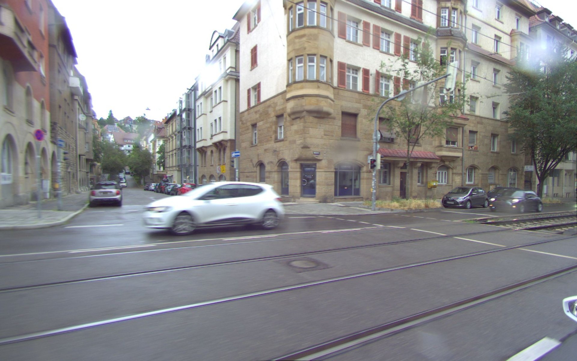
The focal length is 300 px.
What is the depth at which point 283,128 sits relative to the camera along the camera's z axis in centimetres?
2109

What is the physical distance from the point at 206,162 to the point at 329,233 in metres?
33.2

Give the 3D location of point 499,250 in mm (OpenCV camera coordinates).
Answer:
(4659, 1448, 6602)

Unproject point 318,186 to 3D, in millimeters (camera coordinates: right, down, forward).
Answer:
(1837, 253, 19797)

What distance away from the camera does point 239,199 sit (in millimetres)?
8752

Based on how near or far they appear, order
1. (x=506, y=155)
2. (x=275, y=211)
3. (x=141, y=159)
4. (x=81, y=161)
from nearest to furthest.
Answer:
(x=275, y=211) < (x=506, y=155) < (x=81, y=161) < (x=141, y=159)

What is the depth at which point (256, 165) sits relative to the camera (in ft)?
83.5

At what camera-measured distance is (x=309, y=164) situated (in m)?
20.4

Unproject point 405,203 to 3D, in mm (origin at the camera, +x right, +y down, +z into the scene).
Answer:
(6720, 1156, 17256)

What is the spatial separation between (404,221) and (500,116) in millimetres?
28670

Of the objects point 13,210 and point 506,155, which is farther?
point 506,155

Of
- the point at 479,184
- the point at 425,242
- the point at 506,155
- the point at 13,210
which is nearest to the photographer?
the point at 425,242

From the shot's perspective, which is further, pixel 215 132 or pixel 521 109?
pixel 215 132

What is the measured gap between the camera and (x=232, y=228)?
8837mm

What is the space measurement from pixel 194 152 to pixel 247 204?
39771mm

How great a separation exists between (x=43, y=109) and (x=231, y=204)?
22868 mm

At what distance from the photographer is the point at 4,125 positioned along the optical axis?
14.4 meters

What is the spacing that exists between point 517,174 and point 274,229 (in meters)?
36.3

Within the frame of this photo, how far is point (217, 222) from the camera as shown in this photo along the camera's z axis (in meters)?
8.33

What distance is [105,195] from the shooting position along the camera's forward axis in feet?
58.1

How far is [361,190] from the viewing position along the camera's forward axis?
21.7 metres

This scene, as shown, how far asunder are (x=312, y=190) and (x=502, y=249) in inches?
556
